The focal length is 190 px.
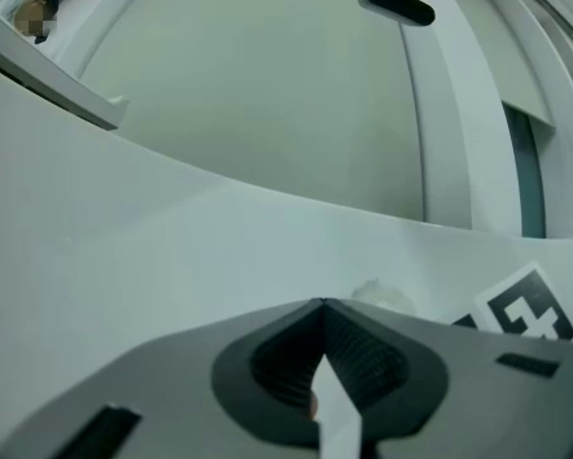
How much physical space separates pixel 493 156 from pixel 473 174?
96mm

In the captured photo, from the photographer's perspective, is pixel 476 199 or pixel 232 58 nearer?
pixel 476 199

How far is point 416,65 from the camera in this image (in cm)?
45.7

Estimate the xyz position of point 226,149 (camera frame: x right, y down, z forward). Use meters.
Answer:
(-0.170, -0.212, 0.508)

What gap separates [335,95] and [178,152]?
1.609ft

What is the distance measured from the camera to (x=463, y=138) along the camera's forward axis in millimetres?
333

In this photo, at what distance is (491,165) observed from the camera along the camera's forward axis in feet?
0.991

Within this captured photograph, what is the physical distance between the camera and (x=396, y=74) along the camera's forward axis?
0.479 m

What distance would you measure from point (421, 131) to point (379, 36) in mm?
431

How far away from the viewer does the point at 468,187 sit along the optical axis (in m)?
0.336

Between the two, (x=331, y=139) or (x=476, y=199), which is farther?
(x=331, y=139)

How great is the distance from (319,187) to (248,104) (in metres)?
0.322

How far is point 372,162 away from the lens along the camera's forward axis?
0.498 meters

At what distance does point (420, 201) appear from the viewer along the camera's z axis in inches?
19.59

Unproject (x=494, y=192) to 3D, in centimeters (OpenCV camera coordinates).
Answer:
(49.3, -7.5, 30.1)

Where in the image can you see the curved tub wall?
(105, 249)

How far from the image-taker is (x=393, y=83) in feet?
1.579

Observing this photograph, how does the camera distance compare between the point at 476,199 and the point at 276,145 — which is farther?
the point at 276,145
